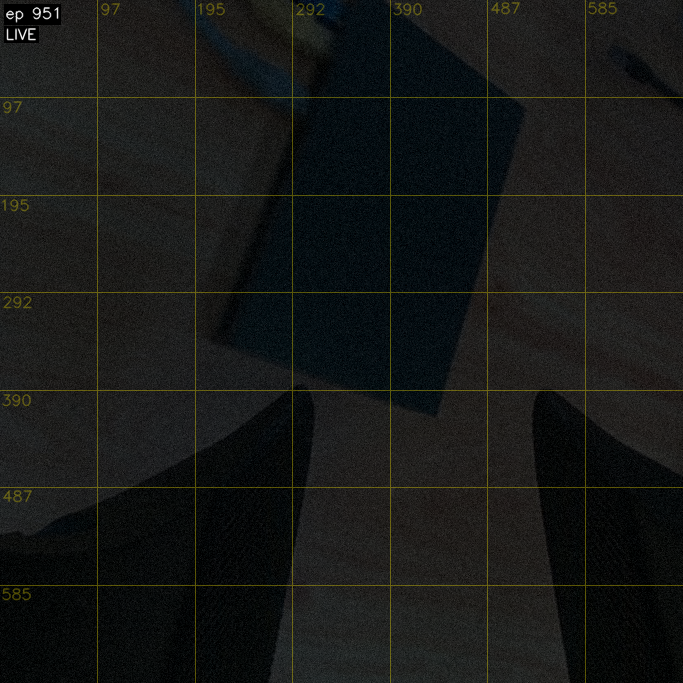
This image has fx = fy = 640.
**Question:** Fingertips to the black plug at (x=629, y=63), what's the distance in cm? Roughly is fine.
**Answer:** 29

